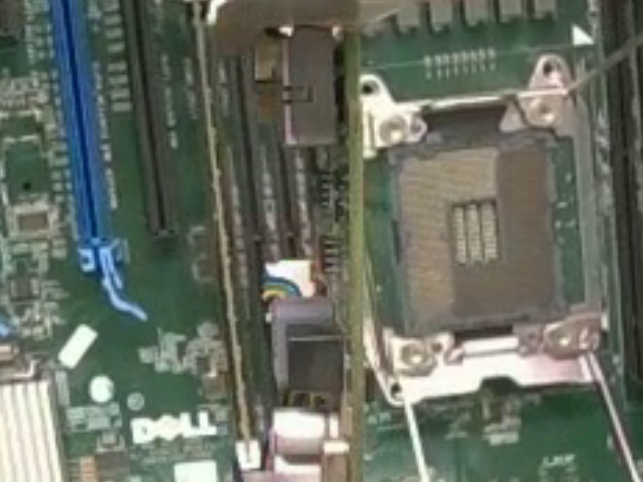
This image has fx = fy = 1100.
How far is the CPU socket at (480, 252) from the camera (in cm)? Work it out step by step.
Actual size ≈ 8.6 cm
Endpoints: (469, 95), (490, 377)
Size in pixels = √((490 - 469)² + (377 - 95)²) = 283 px
Depth = focal length × actual size / size in pixels = 1100 × 8.6 / 283 = 33.4 cm
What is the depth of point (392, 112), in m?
0.331
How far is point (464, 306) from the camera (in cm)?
33.8
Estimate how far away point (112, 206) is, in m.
0.332
